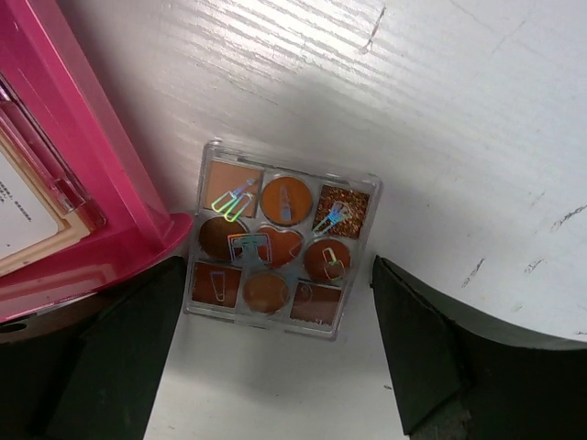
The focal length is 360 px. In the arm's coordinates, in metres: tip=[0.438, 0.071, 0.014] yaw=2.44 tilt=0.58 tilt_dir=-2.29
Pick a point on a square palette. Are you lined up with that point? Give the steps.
Square palette: at (284, 225)
Spot straight below the gripper: (278, 265)
Offset right in the picture ≈ 0.002 m
Offset up in the picture ≈ 0.019 m
Picture right, in the arm's axes = (cos(yaw), sin(yaw)) = (cos(2.44), sin(2.44)) = (-0.764, 0.645)
Picture up, in the arm's axes = (-sin(yaw), cos(yaw)) = (-0.645, -0.764)
Move = offset right * picture right + offset up * picture up = 0.002 * (-0.764, 0.645) + 0.019 * (-0.645, -0.764) = (-0.014, -0.013) m
Target = tip + move = (0.438, 0.071) + (-0.014, -0.013) = (0.424, 0.058) m
Distance to move = sqrt((-0.014)^2 + (-0.013)^2) = 0.019 m
Lined up (within 0.02 m)? 0.019 < 0.02, so yes
